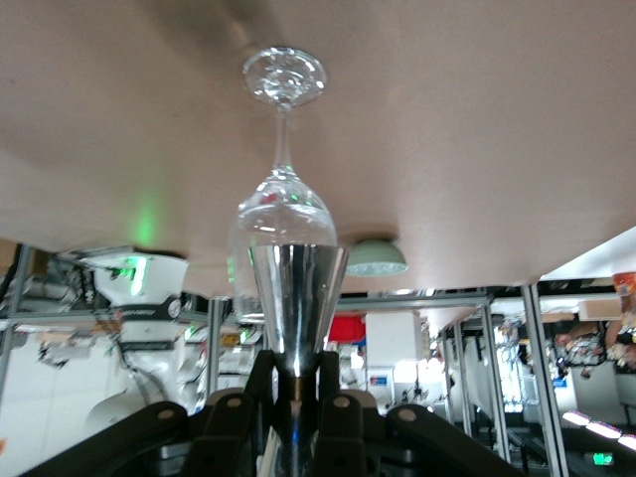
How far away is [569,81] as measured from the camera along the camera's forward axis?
1.074 ft

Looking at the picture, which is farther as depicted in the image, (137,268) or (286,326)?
(137,268)

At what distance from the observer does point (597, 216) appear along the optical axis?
0.67 metres

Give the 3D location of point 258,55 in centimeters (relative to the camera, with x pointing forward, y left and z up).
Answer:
(28.9, 4.7, 14.2)

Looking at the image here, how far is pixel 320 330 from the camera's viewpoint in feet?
0.47

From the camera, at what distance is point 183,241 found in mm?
768

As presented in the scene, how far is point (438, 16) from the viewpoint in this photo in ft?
0.85

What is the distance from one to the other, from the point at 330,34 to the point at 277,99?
7.6 cm

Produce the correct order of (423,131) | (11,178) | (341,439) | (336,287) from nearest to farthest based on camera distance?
(341,439) → (336,287) → (423,131) → (11,178)

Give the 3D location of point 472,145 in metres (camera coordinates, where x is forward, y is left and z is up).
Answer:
(0.428, -0.169, 0.108)

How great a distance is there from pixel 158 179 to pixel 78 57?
0.699 ft

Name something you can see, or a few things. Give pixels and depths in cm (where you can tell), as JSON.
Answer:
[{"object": "jigger", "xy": [296, 299], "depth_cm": 14.2}, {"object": "glass", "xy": [281, 214]}]

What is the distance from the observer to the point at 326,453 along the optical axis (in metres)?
0.09

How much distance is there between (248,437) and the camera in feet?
0.34

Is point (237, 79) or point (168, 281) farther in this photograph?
point (168, 281)

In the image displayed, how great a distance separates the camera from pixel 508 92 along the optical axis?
34.1cm

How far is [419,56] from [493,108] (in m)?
0.11

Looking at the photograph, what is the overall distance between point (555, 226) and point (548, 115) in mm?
419
